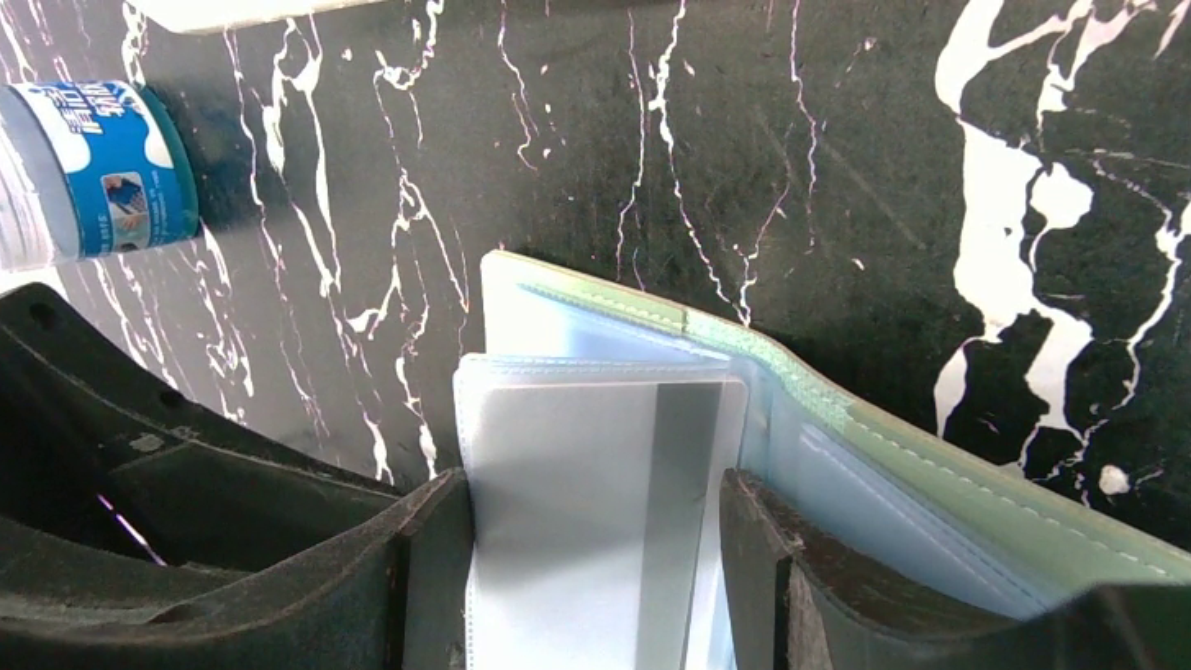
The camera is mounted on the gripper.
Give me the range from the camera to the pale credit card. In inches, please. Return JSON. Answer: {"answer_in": 5.8}
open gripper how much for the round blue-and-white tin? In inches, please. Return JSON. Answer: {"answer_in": 1.6}
